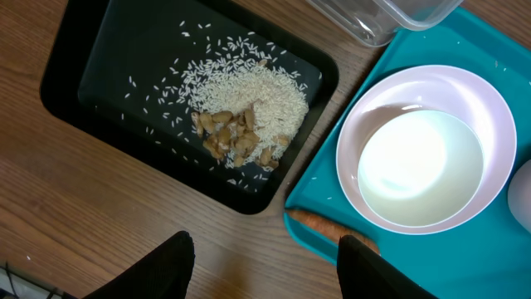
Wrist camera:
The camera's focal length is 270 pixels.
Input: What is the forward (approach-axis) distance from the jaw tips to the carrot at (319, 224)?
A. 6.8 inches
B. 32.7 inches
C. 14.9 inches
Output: A.
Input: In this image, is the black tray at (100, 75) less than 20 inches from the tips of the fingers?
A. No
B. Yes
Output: B.
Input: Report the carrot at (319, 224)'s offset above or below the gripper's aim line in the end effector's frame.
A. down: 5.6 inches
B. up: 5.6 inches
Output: A.
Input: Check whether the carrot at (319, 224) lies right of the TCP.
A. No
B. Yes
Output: B.
